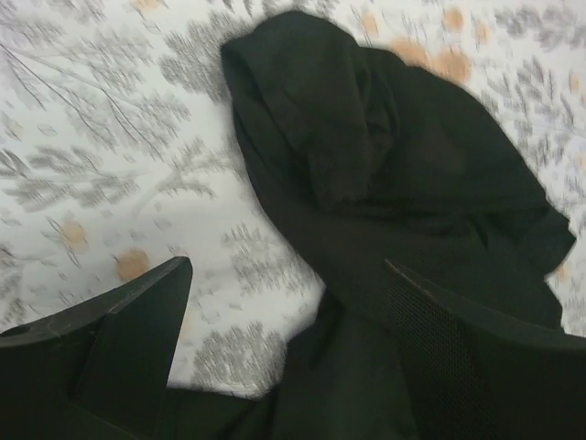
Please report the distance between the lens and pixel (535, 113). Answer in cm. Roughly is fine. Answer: 29 centimeters
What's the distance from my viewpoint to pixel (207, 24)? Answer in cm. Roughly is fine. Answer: 23 centimeters
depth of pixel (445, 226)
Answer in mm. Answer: 231 millimeters
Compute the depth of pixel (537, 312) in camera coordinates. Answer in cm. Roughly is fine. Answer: 25 centimeters
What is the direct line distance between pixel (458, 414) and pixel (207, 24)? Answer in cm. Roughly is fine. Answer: 25 centimeters
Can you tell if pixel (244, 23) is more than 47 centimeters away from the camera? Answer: no
